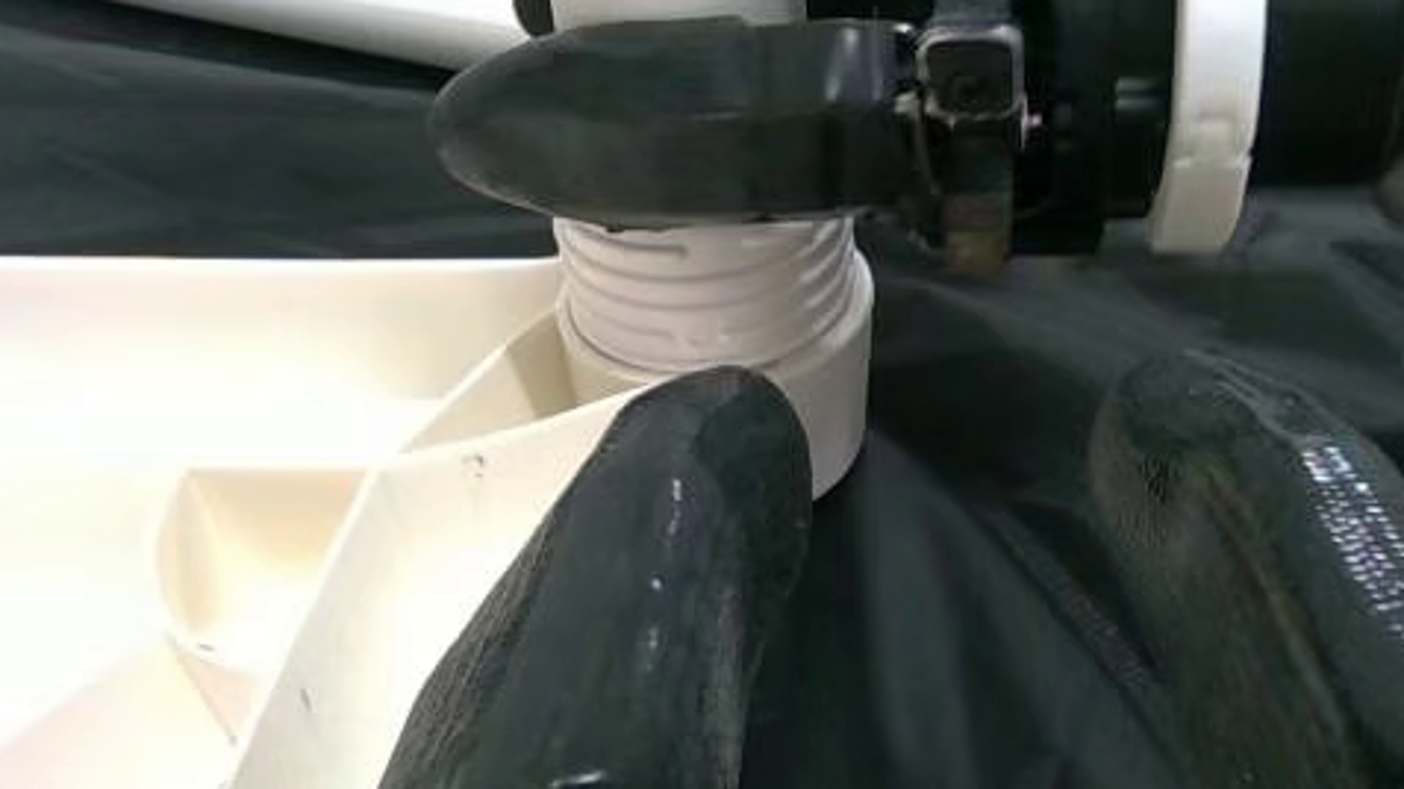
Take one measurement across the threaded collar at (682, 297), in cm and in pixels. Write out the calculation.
Physical size ≈ 4.3 cm
Edge pixels: (564, 299), (852, 296)
Size in pixels = sqrt((852 - 564)^2 + (299 - 296)^2) = 288 px
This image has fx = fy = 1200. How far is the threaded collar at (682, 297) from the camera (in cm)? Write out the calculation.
Distance = focal length * physical size / size in pixels = 1200 * 4.3 / 288 = 17.9 cm
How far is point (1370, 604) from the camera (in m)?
0.062
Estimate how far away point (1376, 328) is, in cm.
24.2
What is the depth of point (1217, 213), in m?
0.152
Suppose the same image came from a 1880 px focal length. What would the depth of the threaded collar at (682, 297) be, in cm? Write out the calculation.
Distance = focal length * physical size / size in pixels = 1880 * 4.3 / 288 = 28.1 cm
